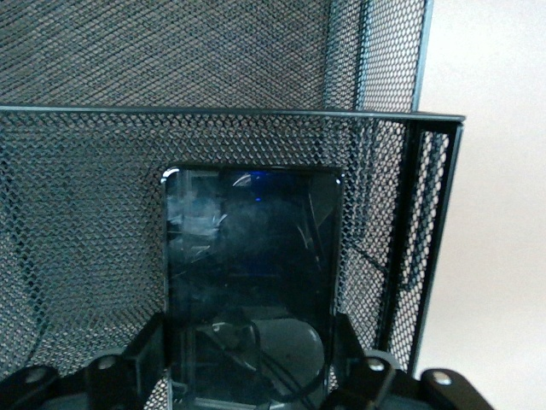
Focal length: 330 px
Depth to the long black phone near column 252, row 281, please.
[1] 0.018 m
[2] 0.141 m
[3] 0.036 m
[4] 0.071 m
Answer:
2
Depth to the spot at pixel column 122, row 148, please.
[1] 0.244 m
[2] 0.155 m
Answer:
1
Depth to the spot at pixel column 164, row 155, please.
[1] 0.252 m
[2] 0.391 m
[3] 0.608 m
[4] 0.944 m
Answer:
1
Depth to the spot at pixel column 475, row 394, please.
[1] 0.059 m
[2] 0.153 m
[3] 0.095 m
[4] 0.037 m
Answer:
3
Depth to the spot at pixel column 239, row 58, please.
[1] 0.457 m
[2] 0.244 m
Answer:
2
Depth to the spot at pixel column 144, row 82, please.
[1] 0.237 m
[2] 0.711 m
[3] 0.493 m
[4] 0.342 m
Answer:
1
